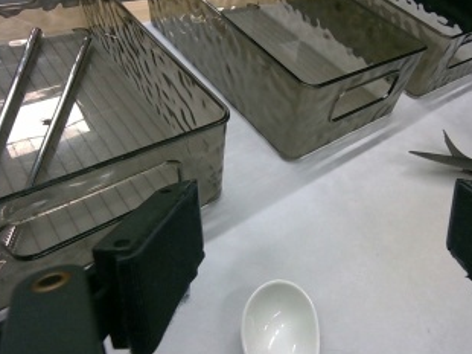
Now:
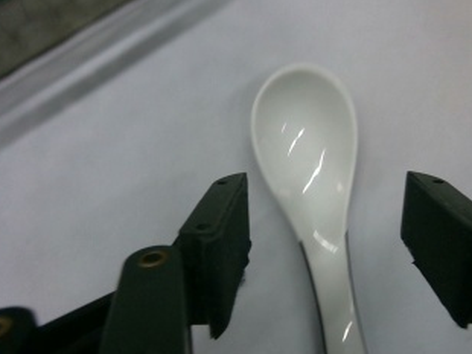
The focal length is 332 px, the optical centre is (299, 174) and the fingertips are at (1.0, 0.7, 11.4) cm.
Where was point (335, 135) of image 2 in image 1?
[304, 332]
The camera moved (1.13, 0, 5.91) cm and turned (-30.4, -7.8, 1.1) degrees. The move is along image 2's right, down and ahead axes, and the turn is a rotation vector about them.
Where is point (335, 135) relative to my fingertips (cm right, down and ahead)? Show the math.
In image 1: (304, 332)
Lens distortion: small, but the parallax is too slight for a reliable depth
Estimated depth ≈ 13.9 cm
Right of the camera = (x − centre x) × depth / focal length = (335 − 299) × 13.9 / 332 = 1.5 cm
Down from the camera = (y − centre y) × depth / focal length = (135 − 174) × 13.9 / 332 = -1.6 cm
Offset = (right, down, depth) − fingertips = (1.5, -1.6, 13.9) − (1.0, 0.7, 11.4) = (0.5, -2.3, 2.5) cm
Is that point where the fingertips would close? no
